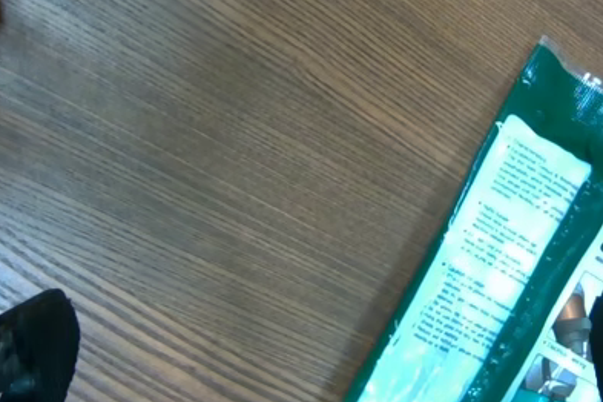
> Tell me if the package is further right than the fingers.
yes
> How far does the hand have to reach forward to get level with the package?
0.138m
